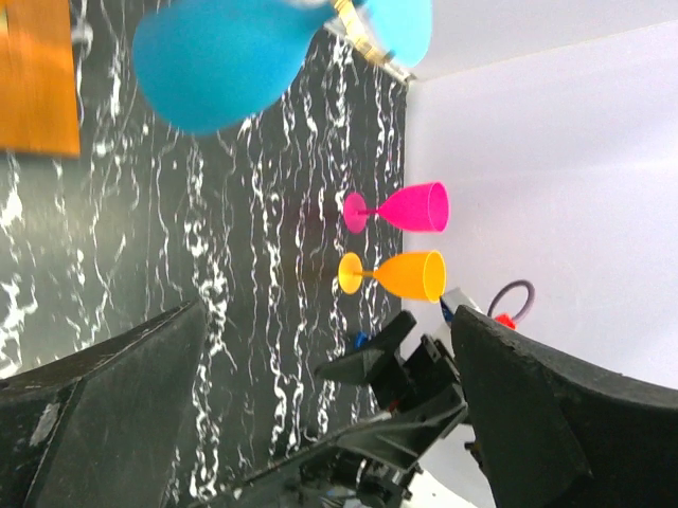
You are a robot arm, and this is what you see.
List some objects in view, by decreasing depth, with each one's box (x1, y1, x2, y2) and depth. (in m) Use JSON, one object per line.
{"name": "pink plastic goblet", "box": [343, 182, 449, 234], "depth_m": 0.651}
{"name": "orange plastic goblet", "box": [338, 251, 446, 302], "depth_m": 0.649}
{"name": "orange square sheet", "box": [0, 0, 79, 156], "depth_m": 0.353}

